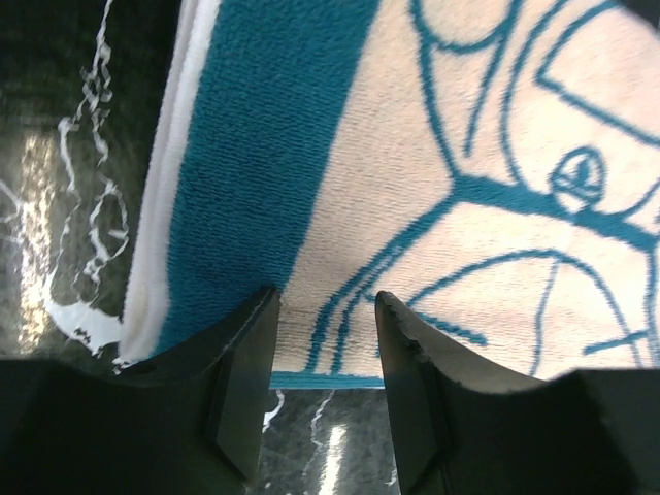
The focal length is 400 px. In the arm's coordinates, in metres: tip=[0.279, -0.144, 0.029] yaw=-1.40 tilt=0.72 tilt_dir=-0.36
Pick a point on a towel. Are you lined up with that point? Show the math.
Towel: pixel (452, 155)
Spot straight below the gripper: (318, 296)
Gap right in the picture ≈ 0.054 m
Gap up in the picture ≈ 0.055 m
Picture right, in the arm's axes = (cos(yaw), sin(yaw)) = (cos(-1.40), sin(-1.40)) = (0.170, -0.985)
Picture up, in the arm's axes = (-sin(yaw), cos(yaw)) = (0.985, 0.170)
Move = gap right × picture right + gap up × picture up = 0.054 × (0.170, -0.985) + 0.055 × (0.985, 0.170) = (0.063, -0.044) m
Target = tip + move = (0.279, -0.144) + (0.063, -0.044) = (0.342, -0.188) m
Distance to move = √(0.063² + (-0.044)²) = 0.077 m
Lined up (within 0.02 m)? 0.077 ≥ 0.02, so no
